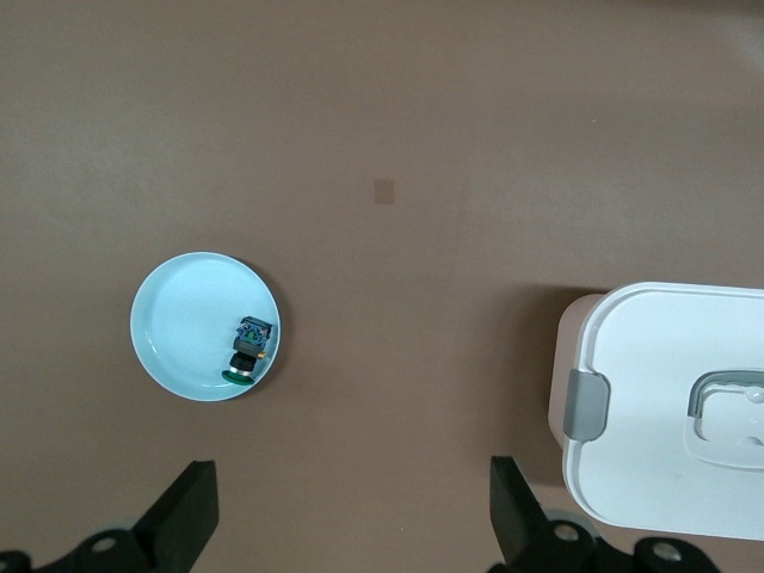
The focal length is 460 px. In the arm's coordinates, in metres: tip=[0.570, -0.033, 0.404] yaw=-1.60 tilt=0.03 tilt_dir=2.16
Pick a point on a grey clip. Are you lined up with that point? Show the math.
Grey clip: pixel (589, 406)
Where the gripper would land: (385, 307)
Gap right in the picture ≈ 0.191 m
Gap up in the picture ≈ -0.076 m
Picture right, in the arm's axes = (cos(yaw), sin(yaw)) = (cos(-1.60), sin(-1.60)) = (-0.029, -1.000)
Picture up, in the arm's axes = (-sin(yaw), cos(yaw)) = (1.000, -0.029)
Move = gap right · picture right + gap up · picture up = 0.191 · (-0.029, -1.000) + (-0.076) · (1.000, -0.029) = (-0.082, -0.189) m
Target = tip + move = (0.570, -0.033) + (-0.082, -0.189) = (0.488, -0.222) m
Distance to move = √((-0.082)² + (-0.189)²) = 0.206 m
Lined up (within 0.02 m)? 0.206 ≥ 0.02, so no
